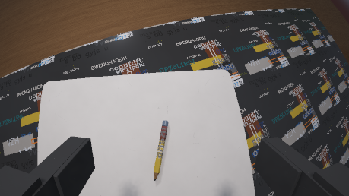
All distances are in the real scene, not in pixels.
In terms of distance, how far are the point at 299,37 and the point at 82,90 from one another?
643 millimetres

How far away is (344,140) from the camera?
35.2cm

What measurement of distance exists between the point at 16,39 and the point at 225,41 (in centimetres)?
158.1

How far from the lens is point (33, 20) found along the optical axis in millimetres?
1073

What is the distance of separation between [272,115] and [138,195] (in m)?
0.302

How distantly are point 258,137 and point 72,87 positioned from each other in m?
0.373

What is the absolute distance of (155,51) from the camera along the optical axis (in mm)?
349

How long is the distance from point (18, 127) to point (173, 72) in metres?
0.332

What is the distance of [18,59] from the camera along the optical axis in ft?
3.056

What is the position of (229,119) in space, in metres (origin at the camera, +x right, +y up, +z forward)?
(0.104, -0.041, 0.320)

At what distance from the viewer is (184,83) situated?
33.2cm

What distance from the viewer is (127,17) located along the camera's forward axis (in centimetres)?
119.5

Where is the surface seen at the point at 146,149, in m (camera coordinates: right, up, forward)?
(-0.045, -0.084, 0.279)

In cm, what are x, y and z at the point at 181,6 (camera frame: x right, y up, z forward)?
(6.5, 75.3, 132.0)

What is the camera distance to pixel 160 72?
0.333 metres

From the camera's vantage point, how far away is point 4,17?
3.416 feet

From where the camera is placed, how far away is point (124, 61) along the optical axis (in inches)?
13.00

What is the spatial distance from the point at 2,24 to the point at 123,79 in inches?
72.04
